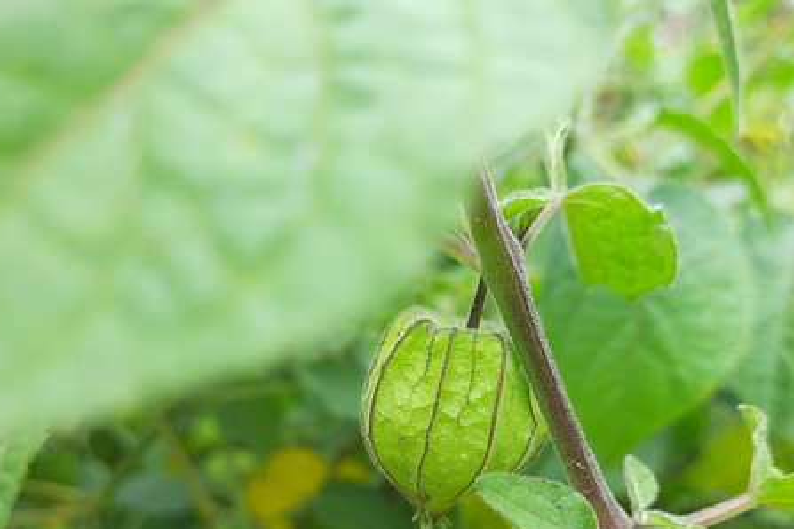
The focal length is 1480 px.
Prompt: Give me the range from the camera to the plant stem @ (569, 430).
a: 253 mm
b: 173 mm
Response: a

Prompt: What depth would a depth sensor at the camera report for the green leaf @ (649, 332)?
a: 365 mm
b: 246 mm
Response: a

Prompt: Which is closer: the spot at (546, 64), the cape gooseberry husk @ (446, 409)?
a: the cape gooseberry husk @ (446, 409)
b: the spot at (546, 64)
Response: b

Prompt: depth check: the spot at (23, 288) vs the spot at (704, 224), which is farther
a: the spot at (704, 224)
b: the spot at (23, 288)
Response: a

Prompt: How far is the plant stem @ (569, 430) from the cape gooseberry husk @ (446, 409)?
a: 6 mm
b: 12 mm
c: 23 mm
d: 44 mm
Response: c

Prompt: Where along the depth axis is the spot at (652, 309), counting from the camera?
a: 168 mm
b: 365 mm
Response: b

